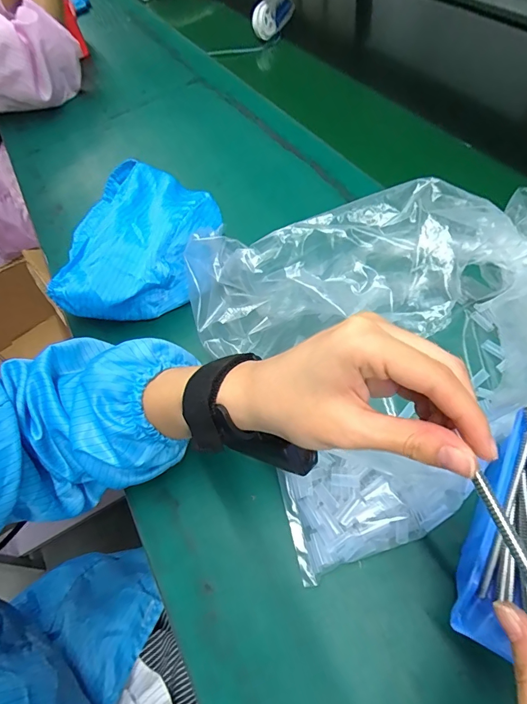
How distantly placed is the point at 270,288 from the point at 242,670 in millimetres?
276

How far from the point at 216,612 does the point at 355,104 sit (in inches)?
38.54

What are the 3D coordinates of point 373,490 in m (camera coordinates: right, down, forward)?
(0.074, 0.094, 0.273)

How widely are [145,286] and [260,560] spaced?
0.859 feet

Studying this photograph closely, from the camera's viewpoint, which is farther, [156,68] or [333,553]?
[156,68]

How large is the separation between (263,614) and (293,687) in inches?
1.68

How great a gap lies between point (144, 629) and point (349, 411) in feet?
1.116

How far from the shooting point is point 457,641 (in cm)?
24.6

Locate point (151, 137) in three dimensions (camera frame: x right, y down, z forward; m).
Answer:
(-0.174, -0.329, 0.626)

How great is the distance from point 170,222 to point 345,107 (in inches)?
27.90

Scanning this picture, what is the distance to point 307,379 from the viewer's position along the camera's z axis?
196 millimetres

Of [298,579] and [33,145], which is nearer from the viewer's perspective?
[298,579]

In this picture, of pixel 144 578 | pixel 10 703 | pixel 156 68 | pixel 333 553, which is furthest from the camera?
pixel 156 68

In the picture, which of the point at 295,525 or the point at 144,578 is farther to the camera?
the point at 144,578

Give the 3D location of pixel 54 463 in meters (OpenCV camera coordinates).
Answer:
(-0.158, 0.085, 0.293)

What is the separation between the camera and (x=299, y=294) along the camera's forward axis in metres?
0.347

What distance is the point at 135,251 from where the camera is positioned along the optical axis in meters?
0.395

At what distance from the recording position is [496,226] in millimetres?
293

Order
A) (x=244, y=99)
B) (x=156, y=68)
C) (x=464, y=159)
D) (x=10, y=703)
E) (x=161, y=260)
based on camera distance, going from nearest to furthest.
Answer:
(x=10, y=703) → (x=161, y=260) → (x=244, y=99) → (x=156, y=68) → (x=464, y=159)

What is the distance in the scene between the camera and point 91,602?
1.270ft

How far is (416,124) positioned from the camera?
3.001 feet

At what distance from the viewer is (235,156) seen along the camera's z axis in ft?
1.820

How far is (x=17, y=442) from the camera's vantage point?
25.3 centimetres
